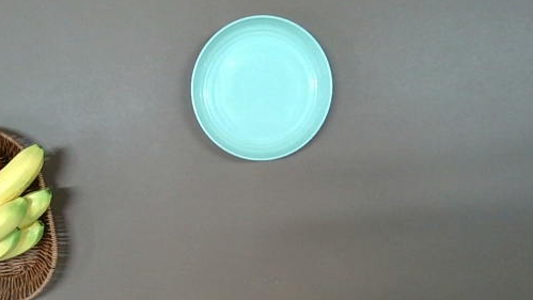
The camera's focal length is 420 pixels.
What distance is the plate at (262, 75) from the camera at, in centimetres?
59.6 centimetres
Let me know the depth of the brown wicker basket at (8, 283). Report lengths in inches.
25.6 inches
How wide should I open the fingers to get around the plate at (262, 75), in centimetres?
19.8 centimetres
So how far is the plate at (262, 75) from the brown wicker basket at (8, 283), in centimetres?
50.6 centimetres
